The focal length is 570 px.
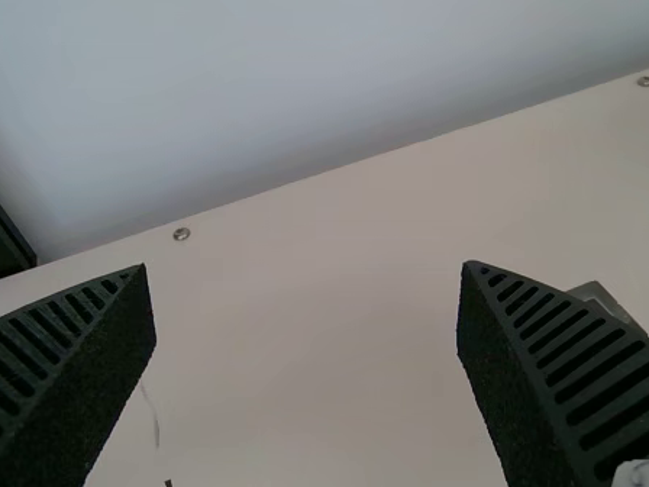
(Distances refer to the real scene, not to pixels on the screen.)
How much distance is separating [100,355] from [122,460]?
24.7 cm

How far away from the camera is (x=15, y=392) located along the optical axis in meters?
0.089

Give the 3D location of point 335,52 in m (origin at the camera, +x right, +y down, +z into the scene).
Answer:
(0.009, -0.160, 0.484)

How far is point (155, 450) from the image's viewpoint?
1.063 feet

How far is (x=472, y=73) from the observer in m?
0.539

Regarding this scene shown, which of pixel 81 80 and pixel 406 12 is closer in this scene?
pixel 81 80

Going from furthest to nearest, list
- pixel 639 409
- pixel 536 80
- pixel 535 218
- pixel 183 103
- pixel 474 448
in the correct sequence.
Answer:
pixel 536 80 > pixel 183 103 > pixel 535 218 > pixel 474 448 > pixel 639 409

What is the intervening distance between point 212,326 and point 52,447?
0.969 feet

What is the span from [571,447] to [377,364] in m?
0.272

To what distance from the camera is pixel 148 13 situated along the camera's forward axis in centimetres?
41.8

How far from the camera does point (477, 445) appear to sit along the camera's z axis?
0.981 feet

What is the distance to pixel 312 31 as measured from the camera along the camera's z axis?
0.466 m

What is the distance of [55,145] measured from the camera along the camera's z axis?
0.453m

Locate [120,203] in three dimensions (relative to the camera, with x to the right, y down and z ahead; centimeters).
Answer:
(-17.9, -3.5, 50.3)

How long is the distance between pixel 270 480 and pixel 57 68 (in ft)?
1.070

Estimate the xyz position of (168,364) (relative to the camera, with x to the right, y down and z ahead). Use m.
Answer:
(-0.101, 0.079, 0.366)

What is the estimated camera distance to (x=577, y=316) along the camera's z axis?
0.101 metres

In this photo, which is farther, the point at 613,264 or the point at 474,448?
the point at 613,264

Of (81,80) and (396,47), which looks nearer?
(81,80)

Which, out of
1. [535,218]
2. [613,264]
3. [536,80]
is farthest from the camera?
[536,80]

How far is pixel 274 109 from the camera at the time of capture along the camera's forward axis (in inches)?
19.57

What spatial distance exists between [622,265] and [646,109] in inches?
7.75

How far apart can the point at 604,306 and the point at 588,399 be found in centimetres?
30.5
